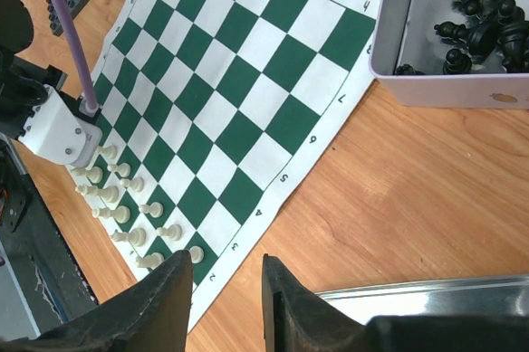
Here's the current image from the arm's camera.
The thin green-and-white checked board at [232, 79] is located 0.25 metres from the end effector's fingertips.
